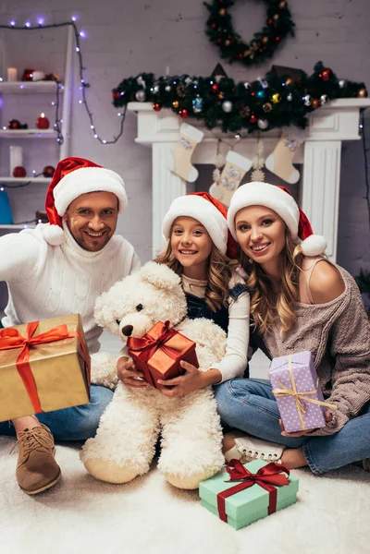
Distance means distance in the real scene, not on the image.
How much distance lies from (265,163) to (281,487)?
2472 mm

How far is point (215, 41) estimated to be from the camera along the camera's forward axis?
3693mm

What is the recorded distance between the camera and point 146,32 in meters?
3.79

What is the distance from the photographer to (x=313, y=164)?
342 cm

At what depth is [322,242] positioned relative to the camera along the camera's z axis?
1.71 metres

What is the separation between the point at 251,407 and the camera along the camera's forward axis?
1.62 meters

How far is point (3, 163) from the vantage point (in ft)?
13.2

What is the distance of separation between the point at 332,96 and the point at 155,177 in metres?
1.25

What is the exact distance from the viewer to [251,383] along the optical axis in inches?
67.6

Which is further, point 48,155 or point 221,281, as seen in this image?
point 48,155

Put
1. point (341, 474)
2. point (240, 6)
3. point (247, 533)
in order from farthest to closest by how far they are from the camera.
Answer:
point (240, 6)
point (341, 474)
point (247, 533)

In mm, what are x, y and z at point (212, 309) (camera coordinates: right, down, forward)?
(96, 115, 1814)

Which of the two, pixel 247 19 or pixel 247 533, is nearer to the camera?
pixel 247 533

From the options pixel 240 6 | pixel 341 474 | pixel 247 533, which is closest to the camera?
pixel 247 533

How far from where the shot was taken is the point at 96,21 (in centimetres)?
383

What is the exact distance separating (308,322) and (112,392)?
0.71 m

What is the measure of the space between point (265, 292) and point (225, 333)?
20cm

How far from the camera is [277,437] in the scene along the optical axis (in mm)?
1639

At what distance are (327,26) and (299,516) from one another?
337 cm

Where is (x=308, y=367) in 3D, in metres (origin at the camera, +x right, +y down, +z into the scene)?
(0.34, 0.25, 1.43)

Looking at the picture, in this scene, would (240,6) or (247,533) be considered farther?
(240,6)

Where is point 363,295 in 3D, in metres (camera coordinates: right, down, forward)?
(1.32, 0.13, 3.81)

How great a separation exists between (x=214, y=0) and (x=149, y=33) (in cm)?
52
